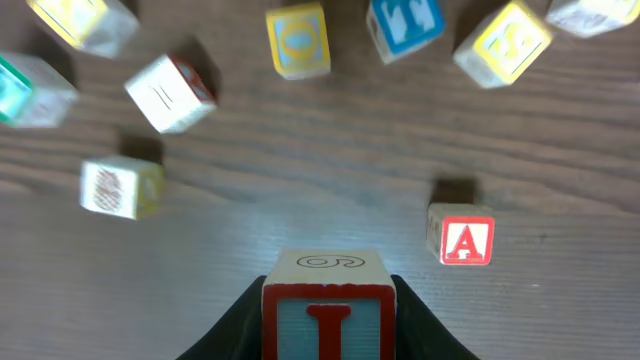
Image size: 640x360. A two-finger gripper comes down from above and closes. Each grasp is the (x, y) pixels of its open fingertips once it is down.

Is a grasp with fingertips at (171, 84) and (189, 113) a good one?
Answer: No

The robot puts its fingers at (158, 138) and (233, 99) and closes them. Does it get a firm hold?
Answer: Yes

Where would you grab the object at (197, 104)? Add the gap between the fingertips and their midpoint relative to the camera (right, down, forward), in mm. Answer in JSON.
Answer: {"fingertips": [[133, 132], [234, 61]], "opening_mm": 78, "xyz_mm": [-85, -51, 198]}

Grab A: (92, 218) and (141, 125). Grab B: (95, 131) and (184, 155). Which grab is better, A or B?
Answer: A

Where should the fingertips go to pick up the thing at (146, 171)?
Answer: [[83, 141], [180, 228]]

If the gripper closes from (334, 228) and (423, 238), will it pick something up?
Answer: No

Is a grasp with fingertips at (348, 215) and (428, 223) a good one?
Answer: No

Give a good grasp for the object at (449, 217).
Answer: [[404, 266], [502, 184]]

